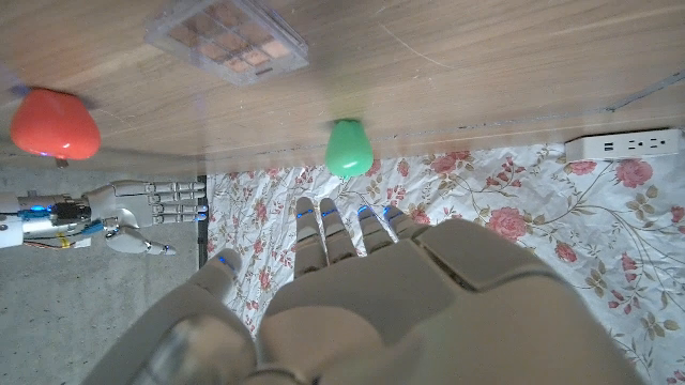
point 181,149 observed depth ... 49.5cm
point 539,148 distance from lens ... 58.3cm
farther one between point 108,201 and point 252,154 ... point 252,154
